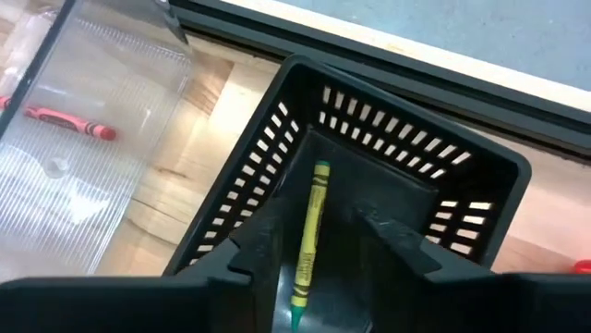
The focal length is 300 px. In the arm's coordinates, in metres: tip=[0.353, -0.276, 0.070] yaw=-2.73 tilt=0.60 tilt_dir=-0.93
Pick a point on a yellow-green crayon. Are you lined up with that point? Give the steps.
Yellow-green crayon: pixel (309, 242)
Going straight down, the gripper lands at: (329, 223)
Gap right in the picture: about -0.010 m
Gap up in the picture: about -0.011 m
Picture right, in the arm's axes = (cos(yaw), sin(yaw)) = (cos(-2.73), sin(-2.73)) = (-0.916, -0.400)
Picture up, in the arm's axes = (-sin(yaw), cos(yaw)) = (0.400, -0.916)
Move = gap right * picture right + gap up * picture up = -0.010 * (-0.916, -0.400) + (-0.011) * (0.400, -0.916) = (0.005, 0.014) m
New position = tip + move = (0.353, -0.276) + (0.005, 0.014) = (0.358, -0.262) m
Length of the move = sqrt(0.005^2 + 0.014^2) = 0.015 m
Lined up (within 0.02 m)? 0.015 < 0.02, so yes
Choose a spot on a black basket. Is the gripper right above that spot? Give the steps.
Black basket: pixel (369, 157)
Going straight down, the gripper lands at: (329, 223)
Gap right in the picture: about 0.025 m
Gap up in the picture: about 0.037 m
Picture right, in the arm's axes = (cos(yaw), sin(yaw)) = (cos(-2.73), sin(-2.73)) = (-0.916, -0.400)
Picture up, in the arm's axes = (-sin(yaw), cos(yaw)) = (0.400, -0.916)
Move = gap right * picture right + gap up * picture up = 0.025 * (-0.916, -0.400) + 0.037 * (0.400, -0.916) = (-0.008, -0.044) m
New position = tip + move = (0.353, -0.276) + (-0.008, -0.044) = (0.345, -0.320) m
Length of the move = sqrt((-0.008)^2 + (-0.044)^2) = 0.045 m
Lined up (within 0.02 m)? 0.045 >= 0.02, so no
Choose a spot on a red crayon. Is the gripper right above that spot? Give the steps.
Red crayon: pixel (58, 118)
Going straight down, the gripper lands at: (329, 223)
Gap right in the picture: about -0.183 m
Gap up in the picture: about 0.071 m
Picture right, in the arm's axes = (cos(yaw), sin(yaw)) = (cos(-2.73), sin(-2.73)) = (-0.916, -0.400)
Picture up, in the arm's axes = (-sin(yaw), cos(yaw)) = (0.400, -0.916)
Move = gap right * picture right + gap up * picture up = -0.183 * (-0.916, -0.400) + 0.071 * (0.400, -0.916) = (0.196, 0.008) m
New position = tip + move = (0.353, -0.276) + (0.196, 0.008) = (0.549, -0.268) m
Length of the move = sqrt(0.196^2 + 0.008^2) = 0.196 m
Lined up (within 0.02 m)? 0.196 >= 0.02, so no
